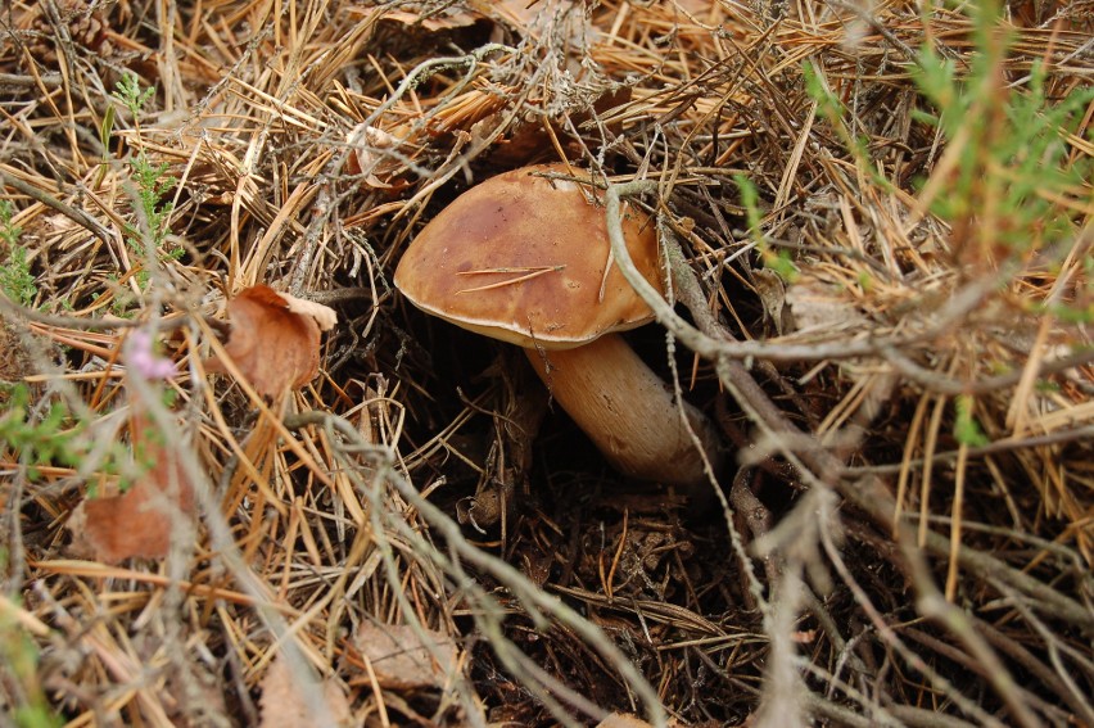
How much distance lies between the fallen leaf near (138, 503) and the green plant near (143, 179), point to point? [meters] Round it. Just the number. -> 0.10
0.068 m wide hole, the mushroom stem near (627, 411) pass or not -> yes
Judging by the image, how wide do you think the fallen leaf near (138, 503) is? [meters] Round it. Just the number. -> 0.03
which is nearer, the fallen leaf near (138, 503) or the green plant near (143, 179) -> fallen leaf
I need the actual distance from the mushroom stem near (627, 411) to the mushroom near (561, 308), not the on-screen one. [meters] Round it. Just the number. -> 0.06
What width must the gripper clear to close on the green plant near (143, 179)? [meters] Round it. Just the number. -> 0.02
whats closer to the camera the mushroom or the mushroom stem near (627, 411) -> mushroom
